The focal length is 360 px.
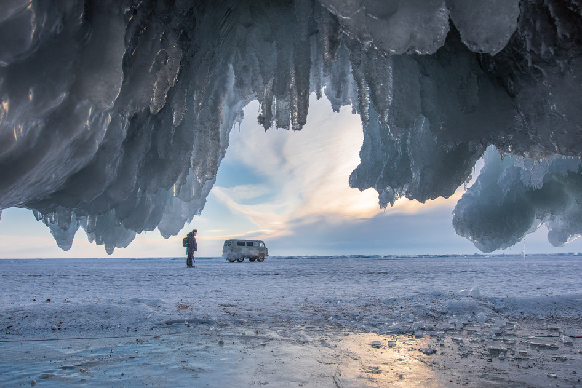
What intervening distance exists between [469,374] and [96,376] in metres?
2.55

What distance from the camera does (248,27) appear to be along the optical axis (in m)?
4.73

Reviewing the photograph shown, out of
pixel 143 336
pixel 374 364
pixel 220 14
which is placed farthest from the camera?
pixel 220 14

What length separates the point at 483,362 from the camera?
9.08 ft

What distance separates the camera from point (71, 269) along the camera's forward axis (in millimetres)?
18567

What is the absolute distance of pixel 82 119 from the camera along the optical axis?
10.9 feet

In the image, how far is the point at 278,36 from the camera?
471 centimetres

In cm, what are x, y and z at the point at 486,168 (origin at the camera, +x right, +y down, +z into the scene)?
(631, -79, 1177)

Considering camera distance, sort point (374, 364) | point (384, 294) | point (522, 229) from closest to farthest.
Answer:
point (374, 364), point (384, 294), point (522, 229)

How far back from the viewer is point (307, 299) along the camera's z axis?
6710 millimetres

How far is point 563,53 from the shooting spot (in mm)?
3610

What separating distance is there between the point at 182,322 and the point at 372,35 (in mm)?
3785

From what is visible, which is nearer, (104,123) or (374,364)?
(374,364)

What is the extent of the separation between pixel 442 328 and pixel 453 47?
3.46 meters

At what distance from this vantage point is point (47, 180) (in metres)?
4.14

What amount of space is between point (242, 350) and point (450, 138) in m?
4.34

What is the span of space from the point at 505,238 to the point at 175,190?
1097 centimetres

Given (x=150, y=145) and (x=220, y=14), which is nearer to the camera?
(x=220, y=14)

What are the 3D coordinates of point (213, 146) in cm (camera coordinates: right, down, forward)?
(-123, -74, 574)

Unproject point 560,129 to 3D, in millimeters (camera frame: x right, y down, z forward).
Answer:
(3068, -730, 4194)

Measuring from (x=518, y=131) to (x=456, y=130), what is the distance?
0.86 m

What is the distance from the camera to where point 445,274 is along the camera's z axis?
1408cm

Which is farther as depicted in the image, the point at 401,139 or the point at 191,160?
the point at 401,139
